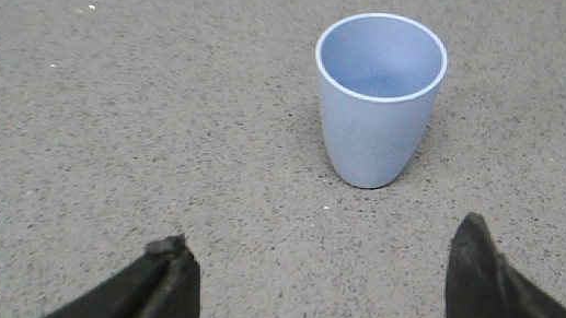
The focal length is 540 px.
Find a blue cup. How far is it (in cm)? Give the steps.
Pixel: (381, 61)
Endpoints: (378, 13), (391, 180)
Size in pixels = √((391 - 378)² + (180 - 13)²) = 168 px
True size ≈ 11.3 cm
Distance from the camera = focal length · true size / size in pixels = 540 · 11.3 / 168 = 36.3 cm
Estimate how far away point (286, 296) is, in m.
0.33
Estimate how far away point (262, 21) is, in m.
0.50
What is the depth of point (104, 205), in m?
0.37
